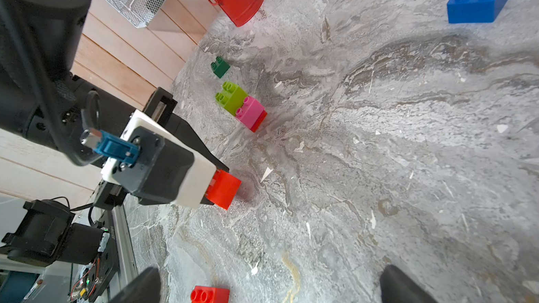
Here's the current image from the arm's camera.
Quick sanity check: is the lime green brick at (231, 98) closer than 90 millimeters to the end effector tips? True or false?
false

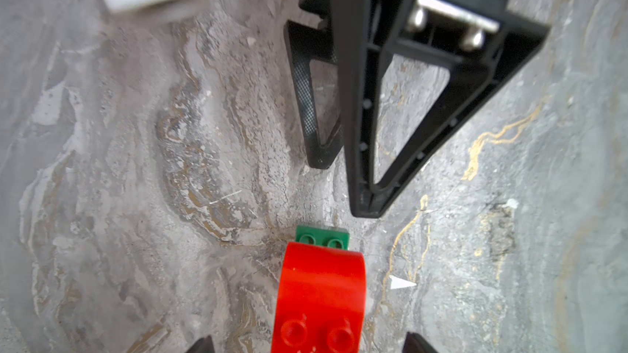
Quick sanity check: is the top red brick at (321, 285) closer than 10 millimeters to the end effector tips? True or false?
false

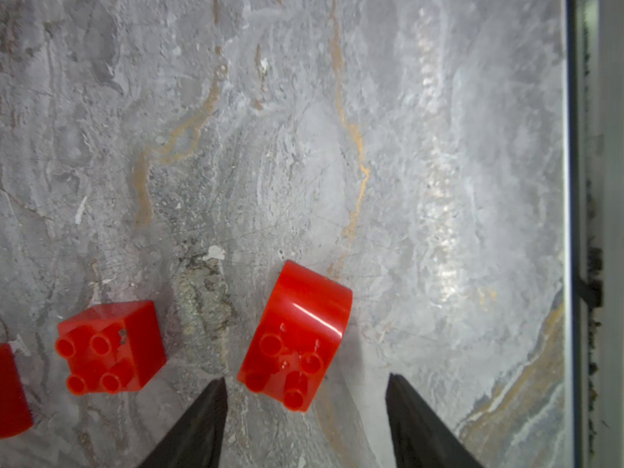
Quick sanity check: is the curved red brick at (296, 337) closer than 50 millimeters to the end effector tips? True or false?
true

